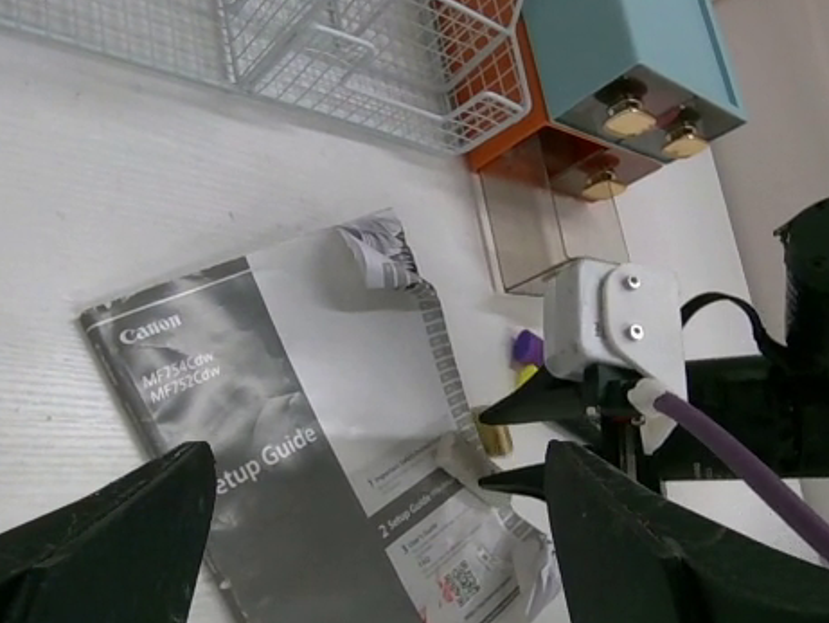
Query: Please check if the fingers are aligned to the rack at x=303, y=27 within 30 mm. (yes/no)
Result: no
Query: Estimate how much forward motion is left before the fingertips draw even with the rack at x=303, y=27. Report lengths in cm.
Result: 28.5 cm
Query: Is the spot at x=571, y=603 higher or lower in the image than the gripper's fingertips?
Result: lower
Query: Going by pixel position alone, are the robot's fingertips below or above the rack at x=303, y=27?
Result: below
